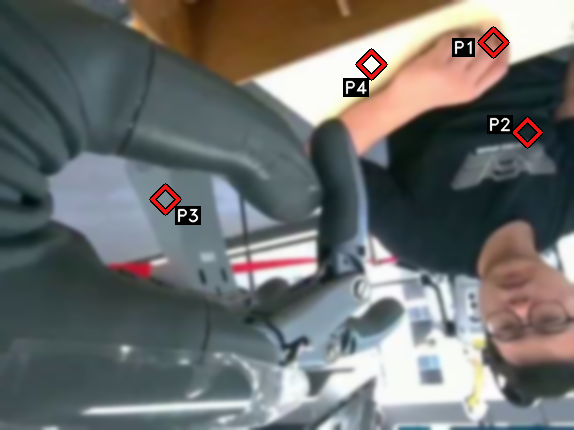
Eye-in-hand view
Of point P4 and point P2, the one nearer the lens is point P4.
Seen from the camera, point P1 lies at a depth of 444 mm.
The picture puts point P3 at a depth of 1267 mm.
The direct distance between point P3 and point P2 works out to 1023 mm.
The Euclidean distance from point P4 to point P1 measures 147 mm.
